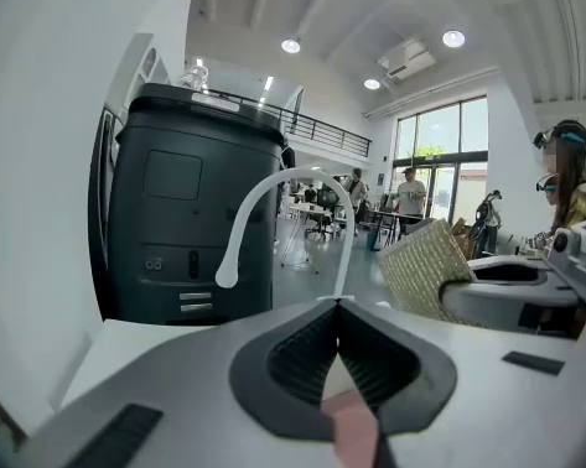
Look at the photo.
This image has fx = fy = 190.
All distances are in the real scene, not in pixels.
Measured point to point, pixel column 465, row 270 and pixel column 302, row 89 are 246.5 inches apart.
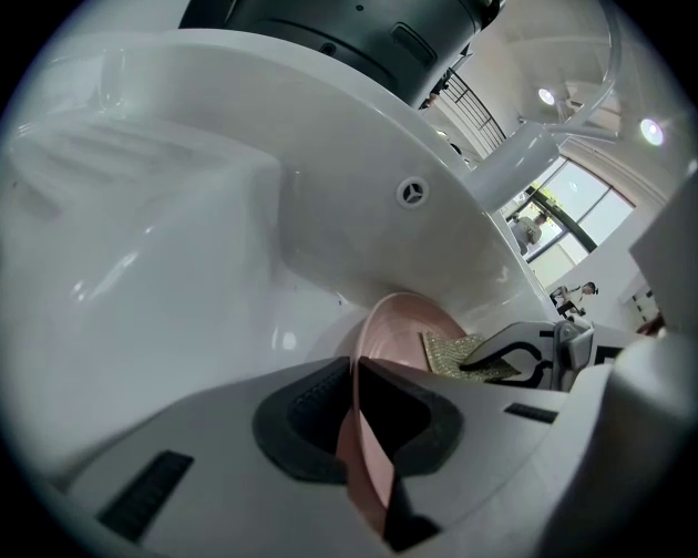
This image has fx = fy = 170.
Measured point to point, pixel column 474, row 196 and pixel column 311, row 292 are 7.2 inches apart.
